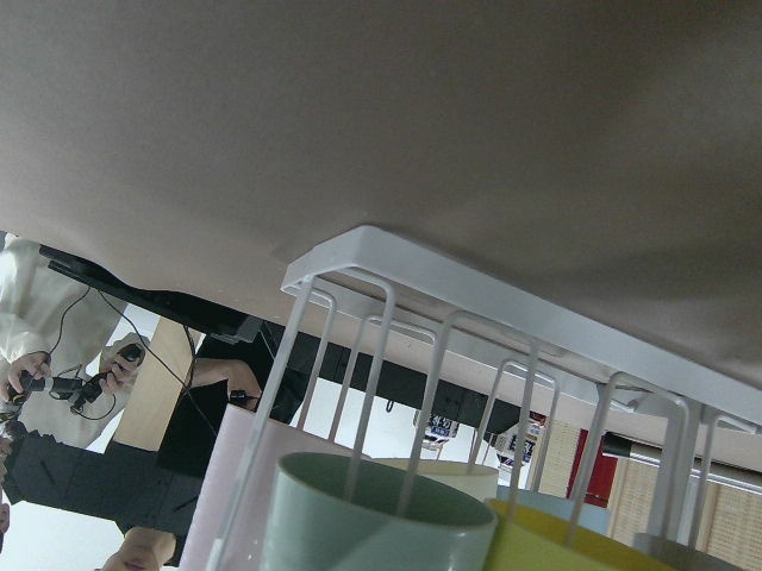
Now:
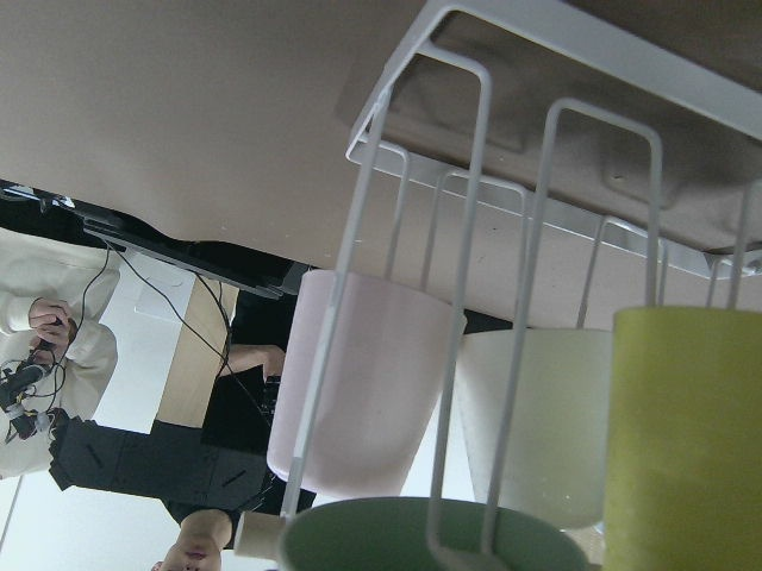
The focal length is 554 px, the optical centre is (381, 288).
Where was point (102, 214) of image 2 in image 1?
[65, 260]
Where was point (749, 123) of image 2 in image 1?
[582, 343]
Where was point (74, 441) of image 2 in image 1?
[29, 457]
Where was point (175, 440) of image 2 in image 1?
[130, 462]
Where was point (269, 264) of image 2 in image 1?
[224, 314]
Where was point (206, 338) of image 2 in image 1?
[169, 365]
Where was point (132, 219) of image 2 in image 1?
[95, 266]
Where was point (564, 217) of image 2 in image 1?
[469, 347]
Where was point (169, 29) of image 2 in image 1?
[97, 183]
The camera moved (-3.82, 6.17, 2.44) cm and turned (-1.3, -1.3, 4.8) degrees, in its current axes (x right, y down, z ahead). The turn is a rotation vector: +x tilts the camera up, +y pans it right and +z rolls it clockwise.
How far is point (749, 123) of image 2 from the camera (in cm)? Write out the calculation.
In image 1: (582, 343)
Lens distortion: small
Corrected for the turn = (582, 343) rotated by (1.3, 1.3, -4.8) degrees = (599, 313)
Shift in y = 313 − 123 = 190 px
Pixels from centre = 313 − 288 = 25 px
Depth = (focal length × move down − pixels from centre × move ahead) / shift = (554 × 6.17 − 25 × 2.44) / 190 = (3418.18 − 61) / 190 = 3357.18 / 190 = 17.7 cm
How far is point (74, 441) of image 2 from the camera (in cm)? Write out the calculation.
In image 1: (29, 457)
Lens distortion: small
Corrected for the turn = (29, 457) rotated by (1.3, 1.3, -4.8) degrees = (63, 469)
Shift in y = 469 − 441 = 28 px
Pixels from centre = 469 − 288 = 181 px
Depth = (focal length × move down − pixels from centre × move ahead) / shift = (554 × 6.17 − 181 × 2.44) / 28 = (3418.18 − 441.64) / 28 = 2976.54 / 28 = 106.3 cm
